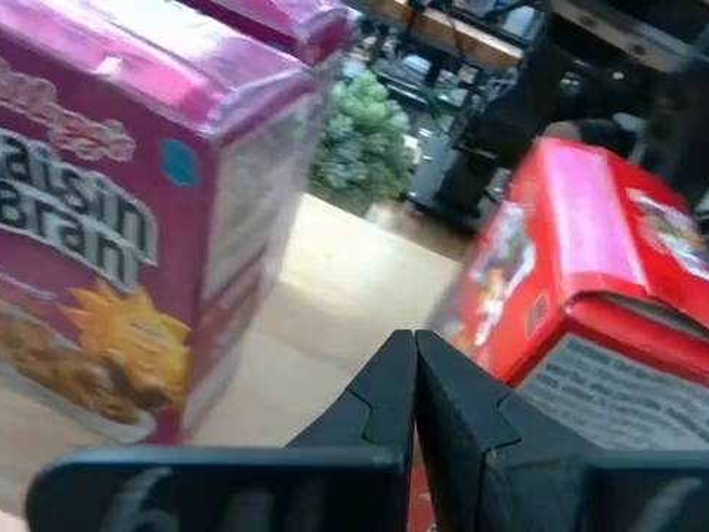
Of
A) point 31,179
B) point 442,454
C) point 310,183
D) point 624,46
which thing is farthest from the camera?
point 310,183

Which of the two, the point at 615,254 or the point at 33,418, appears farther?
the point at 33,418

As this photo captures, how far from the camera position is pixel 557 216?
101mm

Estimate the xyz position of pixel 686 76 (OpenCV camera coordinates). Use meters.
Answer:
(0.092, -0.052, 0.127)

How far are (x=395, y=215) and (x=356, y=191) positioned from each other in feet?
0.450

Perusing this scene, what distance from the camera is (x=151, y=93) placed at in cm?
7.8

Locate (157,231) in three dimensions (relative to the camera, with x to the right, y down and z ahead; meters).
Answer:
(-0.039, -0.007, 0.095)

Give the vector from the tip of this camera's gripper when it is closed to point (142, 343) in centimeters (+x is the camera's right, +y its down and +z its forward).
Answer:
(-6.6, -0.1, 1.0)

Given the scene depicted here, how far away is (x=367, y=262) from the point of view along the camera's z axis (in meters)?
0.260

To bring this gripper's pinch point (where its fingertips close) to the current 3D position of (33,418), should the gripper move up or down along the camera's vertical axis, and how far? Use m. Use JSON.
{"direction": "down", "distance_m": 0.028}

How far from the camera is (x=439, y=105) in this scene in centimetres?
254.5

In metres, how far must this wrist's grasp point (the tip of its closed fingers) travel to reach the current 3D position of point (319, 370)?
0.099

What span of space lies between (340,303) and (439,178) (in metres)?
0.401

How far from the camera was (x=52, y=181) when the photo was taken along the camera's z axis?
9.8cm

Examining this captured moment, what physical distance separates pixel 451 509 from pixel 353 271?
18.3 centimetres

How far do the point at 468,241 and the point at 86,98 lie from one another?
0.521 metres

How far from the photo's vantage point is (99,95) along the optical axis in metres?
0.081

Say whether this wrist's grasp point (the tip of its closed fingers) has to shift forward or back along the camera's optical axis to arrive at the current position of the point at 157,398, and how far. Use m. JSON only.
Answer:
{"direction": "forward", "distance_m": 0.021}

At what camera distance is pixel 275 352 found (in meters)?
0.200

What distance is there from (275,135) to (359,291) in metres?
0.148

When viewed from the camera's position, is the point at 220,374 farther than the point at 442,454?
Yes

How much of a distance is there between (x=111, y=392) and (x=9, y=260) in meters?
0.044

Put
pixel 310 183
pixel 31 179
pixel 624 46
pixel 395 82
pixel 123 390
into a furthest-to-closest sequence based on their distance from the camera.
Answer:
pixel 395 82
pixel 310 183
pixel 624 46
pixel 123 390
pixel 31 179

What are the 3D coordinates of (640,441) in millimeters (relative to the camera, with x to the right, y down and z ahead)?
(54, 33, 88)

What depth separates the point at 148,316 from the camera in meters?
0.112

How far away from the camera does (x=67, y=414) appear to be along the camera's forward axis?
0.154 metres

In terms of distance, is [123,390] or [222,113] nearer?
[222,113]
